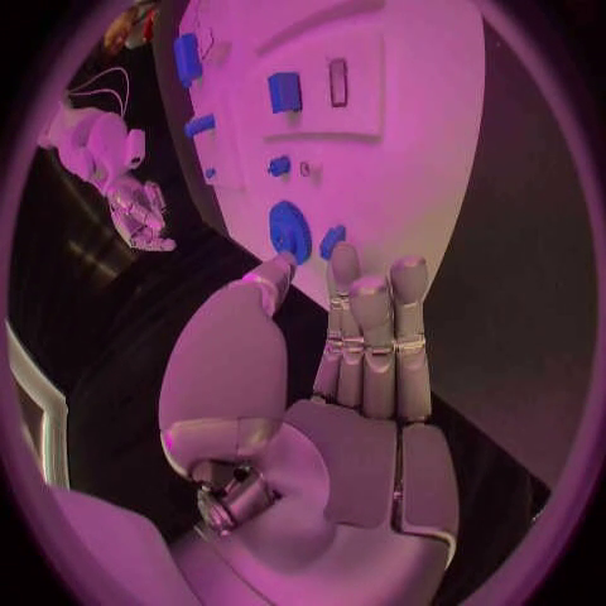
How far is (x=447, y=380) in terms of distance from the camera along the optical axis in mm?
123

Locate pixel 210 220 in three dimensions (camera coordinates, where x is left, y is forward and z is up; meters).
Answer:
(0.257, 0.400, 0.176)

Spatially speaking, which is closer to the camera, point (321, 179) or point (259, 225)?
point (321, 179)

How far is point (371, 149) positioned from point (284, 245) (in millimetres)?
113

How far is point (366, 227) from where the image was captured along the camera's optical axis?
114 mm

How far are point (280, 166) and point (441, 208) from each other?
0.391 ft

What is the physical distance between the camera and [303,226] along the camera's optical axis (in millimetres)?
153

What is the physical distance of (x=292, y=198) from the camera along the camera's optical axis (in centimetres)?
15.1

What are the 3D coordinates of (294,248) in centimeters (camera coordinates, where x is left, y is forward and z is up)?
(1.0, 17.0, 4.3)

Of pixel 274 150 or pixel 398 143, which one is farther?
pixel 274 150

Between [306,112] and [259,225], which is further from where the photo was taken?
[259,225]

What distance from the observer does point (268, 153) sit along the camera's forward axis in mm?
135

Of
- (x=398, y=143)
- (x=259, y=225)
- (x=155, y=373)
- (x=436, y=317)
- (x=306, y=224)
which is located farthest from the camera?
(x=155, y=373)

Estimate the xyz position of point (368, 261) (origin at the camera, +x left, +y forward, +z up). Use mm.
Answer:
(-51, 130, 25)

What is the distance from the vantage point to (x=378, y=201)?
9.7 cm

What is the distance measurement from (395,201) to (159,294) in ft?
3.292

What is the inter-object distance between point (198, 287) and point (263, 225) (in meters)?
0.641

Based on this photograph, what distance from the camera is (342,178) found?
0.344 feet

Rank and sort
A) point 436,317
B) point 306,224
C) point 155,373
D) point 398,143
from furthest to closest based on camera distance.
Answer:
point 155,373 → point 306,224 → point 436,317 → point 398,143

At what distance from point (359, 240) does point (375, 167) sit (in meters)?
0.048

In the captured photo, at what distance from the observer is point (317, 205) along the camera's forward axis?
134 mm

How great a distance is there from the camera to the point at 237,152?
16.1 centimetres
